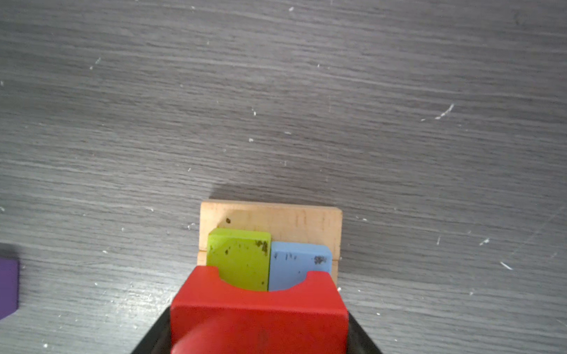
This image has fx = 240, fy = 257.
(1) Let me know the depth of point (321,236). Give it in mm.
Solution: 122
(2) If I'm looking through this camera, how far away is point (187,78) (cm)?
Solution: 13.4
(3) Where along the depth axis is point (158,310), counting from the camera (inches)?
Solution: 5.3
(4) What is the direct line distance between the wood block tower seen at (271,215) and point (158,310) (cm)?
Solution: 9.2
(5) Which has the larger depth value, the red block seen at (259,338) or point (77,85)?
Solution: point (77,85)
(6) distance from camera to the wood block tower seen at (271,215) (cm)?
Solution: 12.0
